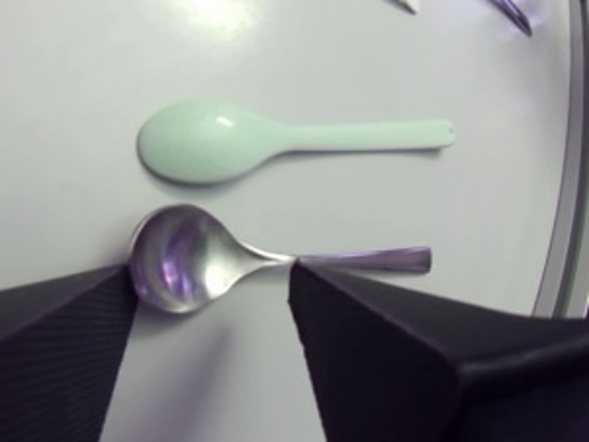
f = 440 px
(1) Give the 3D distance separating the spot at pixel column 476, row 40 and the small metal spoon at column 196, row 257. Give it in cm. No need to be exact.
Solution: Around 21 centimetres.
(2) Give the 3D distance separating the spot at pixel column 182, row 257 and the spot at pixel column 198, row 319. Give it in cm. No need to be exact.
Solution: Around 3 centimetres.
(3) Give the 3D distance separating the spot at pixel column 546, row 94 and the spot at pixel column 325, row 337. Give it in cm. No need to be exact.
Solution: Around 30 centimetres.
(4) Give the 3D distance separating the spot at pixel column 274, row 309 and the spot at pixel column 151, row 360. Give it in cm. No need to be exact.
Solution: Around 4 centimetres.
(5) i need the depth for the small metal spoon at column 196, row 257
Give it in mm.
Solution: Its depth is about 108 millimetres.
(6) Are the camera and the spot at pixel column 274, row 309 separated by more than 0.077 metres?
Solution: yep
